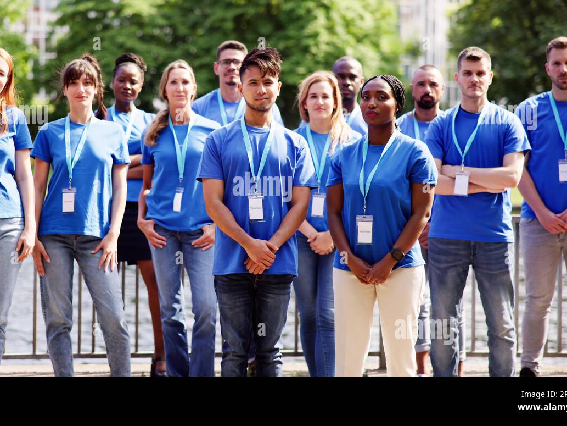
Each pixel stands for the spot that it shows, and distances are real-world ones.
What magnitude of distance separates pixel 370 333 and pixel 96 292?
1.96 meters

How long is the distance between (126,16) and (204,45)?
5.22 m

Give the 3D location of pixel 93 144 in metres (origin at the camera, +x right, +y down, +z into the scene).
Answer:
(-1.37, -0.49, 5.67)

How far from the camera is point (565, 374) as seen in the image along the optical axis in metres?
6.76

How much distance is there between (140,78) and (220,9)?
1184 inches

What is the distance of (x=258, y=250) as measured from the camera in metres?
4.92

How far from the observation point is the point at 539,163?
20.8ft

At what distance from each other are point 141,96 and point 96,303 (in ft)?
108

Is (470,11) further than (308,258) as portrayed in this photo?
Yes

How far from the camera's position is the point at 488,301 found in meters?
5.72

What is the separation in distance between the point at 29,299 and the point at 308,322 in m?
6.97

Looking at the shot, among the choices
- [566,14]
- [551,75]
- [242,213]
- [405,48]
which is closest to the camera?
[242,213]

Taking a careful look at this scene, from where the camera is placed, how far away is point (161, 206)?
19.8 ft

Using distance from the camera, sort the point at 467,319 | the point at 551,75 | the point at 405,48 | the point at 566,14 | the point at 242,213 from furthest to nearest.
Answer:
1. the point at 405,48
2. the point at 566,14
3. the point at 467,319
4. the point at 551,75
5. the point at 242,213

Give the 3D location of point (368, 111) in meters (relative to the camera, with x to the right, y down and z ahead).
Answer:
(0.55, -0.65, 5.10)

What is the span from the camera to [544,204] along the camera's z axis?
630 centimetres

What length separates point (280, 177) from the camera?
5165 millimetres

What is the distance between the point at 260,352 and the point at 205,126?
2011 millimetres

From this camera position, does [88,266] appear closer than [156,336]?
Yes

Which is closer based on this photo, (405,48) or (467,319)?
(467,319)

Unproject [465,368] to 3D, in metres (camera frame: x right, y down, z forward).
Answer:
(1.61, 1.38, 7.08)

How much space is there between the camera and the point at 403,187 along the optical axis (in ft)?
16.6

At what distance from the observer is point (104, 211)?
5.68m
